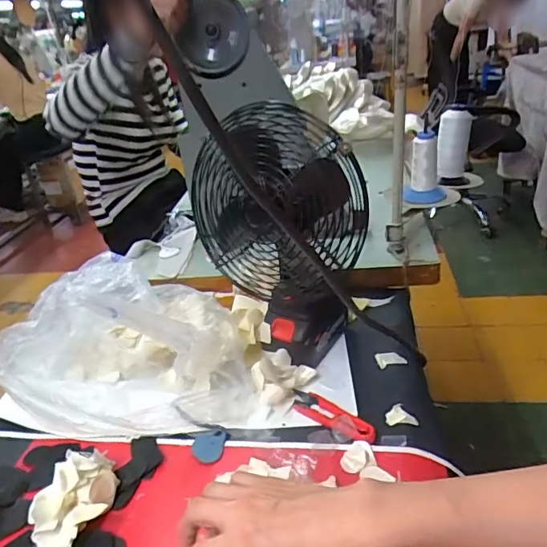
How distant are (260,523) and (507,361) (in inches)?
59.53

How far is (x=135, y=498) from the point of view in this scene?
0.46 metres

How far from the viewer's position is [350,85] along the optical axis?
56.09 inches

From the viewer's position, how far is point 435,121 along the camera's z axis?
2.25 m

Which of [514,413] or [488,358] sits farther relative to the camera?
[488,358]

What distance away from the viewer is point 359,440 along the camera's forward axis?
0.48 meters

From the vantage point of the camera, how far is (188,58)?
2.612ft

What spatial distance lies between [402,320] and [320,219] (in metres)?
0.25

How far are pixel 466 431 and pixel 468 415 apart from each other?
54 millimetres

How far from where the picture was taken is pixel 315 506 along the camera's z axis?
341 millimetres

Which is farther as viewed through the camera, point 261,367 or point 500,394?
point 500,394

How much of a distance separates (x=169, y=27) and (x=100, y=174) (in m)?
0.58

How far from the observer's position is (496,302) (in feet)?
6.00

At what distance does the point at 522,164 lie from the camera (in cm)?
231.1

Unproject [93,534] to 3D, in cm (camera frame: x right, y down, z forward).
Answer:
(-15.8, 23.0, 43.0)

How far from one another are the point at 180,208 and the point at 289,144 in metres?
0.57

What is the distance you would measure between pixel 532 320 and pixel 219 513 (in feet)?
5.51

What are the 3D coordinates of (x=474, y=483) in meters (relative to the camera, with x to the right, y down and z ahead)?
(0.145, 0.151, 0.352)

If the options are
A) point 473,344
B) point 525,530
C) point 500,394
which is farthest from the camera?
point 473,344

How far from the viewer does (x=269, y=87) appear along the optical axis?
81.8 centimetres

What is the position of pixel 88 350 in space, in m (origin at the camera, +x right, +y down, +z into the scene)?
(-0.241, 0.100, 0.637)

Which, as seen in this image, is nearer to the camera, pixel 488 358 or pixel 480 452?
pixel 480 452

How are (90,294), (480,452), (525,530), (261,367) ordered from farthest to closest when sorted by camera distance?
(480,452)
(261,367)
(90,294)
(525,530)
